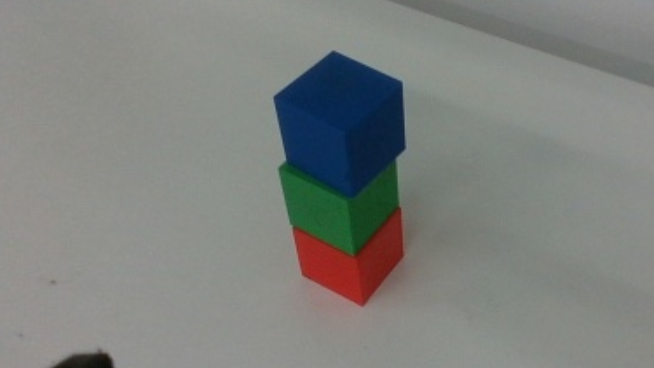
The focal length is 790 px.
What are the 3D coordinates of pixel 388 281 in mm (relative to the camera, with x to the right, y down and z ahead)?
(40, 65, 517)

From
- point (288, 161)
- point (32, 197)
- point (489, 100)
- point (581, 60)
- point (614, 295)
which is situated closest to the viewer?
point (288, 161)

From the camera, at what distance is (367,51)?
69.2cm

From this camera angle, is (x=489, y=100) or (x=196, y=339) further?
(x=489, y=100)

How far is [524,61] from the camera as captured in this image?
0.67 meters

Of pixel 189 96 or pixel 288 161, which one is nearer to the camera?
pixel 288 161

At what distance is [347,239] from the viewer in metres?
0.46

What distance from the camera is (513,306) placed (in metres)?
0.50

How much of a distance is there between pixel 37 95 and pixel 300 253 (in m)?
0.30

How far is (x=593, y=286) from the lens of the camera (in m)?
0.50

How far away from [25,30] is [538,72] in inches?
18.06

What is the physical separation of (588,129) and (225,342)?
12.77 inches

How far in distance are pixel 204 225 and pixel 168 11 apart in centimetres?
27.0

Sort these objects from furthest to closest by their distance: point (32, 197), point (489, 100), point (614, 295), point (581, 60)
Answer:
point (581, 60), point (489, 100), point (32, 197), point (614, 295)

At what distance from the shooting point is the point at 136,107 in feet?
2.16

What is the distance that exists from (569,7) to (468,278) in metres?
0.32

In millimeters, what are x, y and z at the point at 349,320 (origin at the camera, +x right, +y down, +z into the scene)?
(14, 87, 498)

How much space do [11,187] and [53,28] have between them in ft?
0.65

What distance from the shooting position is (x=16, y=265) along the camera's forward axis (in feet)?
1.80

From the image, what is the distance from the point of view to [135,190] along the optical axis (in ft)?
1.94

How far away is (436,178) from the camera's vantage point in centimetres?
58.1

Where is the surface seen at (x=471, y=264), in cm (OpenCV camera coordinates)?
(9.7, 5.4, 52.3)

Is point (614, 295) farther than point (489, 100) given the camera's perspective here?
No
